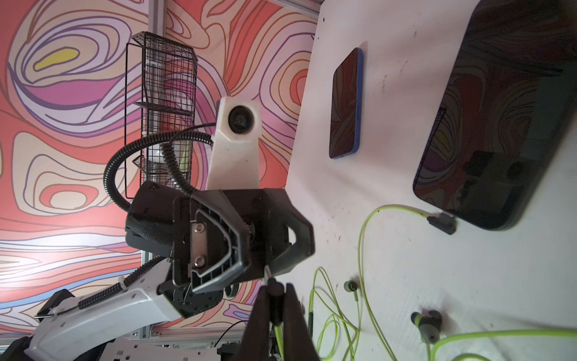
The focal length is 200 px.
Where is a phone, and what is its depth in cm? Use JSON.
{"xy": [347, 78], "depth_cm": 31.8}
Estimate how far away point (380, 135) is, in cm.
24.8
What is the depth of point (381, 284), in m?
0.22
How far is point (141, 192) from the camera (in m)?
0.22
